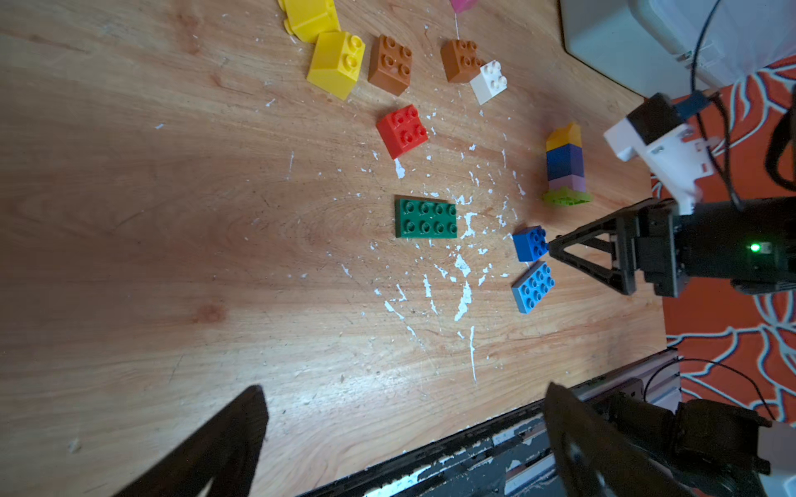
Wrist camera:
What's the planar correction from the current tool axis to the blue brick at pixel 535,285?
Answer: 15.6 centimetres right / 10.3 centimetres down.
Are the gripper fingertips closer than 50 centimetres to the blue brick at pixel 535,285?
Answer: Yes.
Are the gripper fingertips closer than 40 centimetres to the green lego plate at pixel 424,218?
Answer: Yes.
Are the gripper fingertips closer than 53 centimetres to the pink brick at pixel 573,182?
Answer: Yes.
